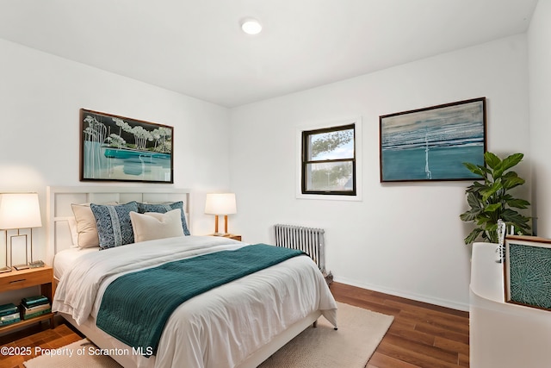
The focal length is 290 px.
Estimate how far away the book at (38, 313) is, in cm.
259.0
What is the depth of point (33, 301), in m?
2.631
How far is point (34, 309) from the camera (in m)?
2.596
